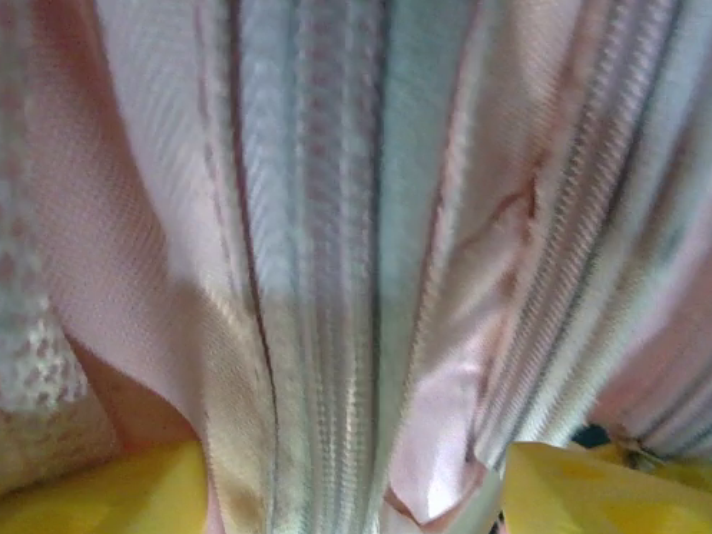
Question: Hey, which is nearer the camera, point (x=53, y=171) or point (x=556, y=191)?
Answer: point (x=53, y=171)

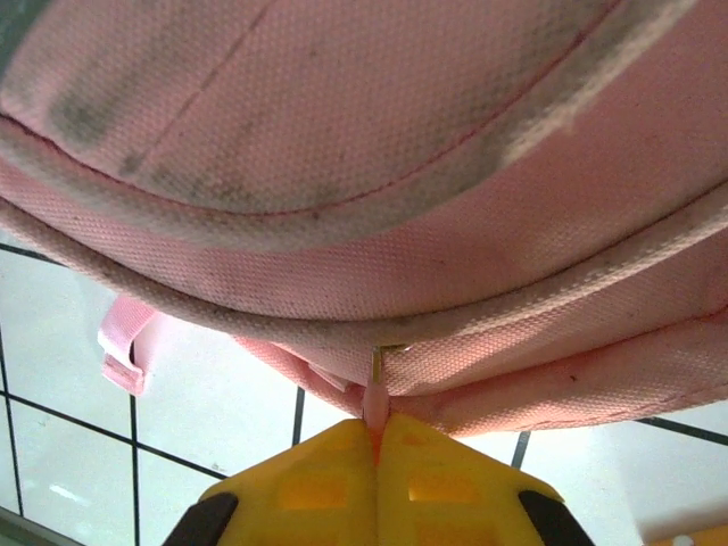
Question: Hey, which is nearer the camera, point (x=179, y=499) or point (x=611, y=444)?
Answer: point (x=611, y=444)

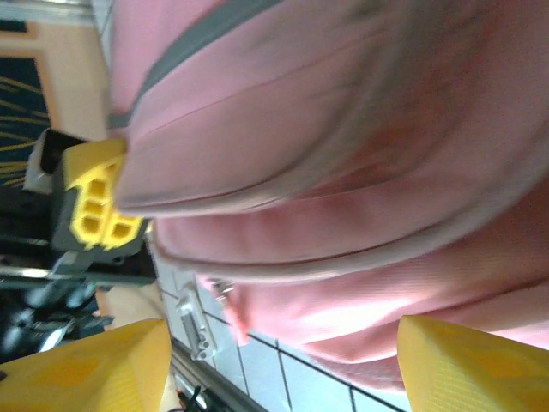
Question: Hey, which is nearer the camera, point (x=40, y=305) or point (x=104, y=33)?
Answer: point (x=40, y=305)

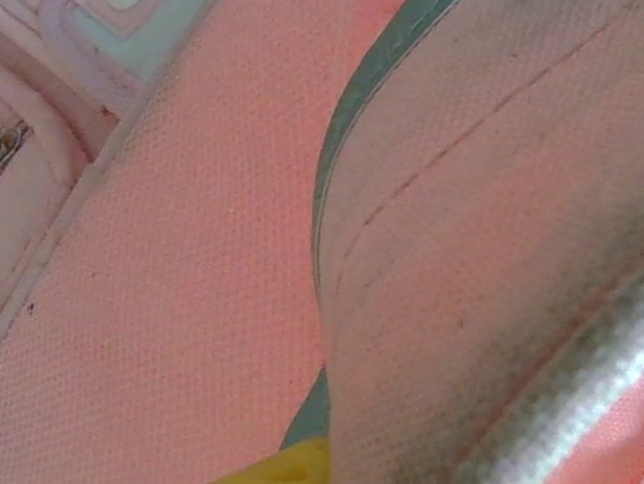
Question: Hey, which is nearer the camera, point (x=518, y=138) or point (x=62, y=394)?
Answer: point (x=518, y=138)

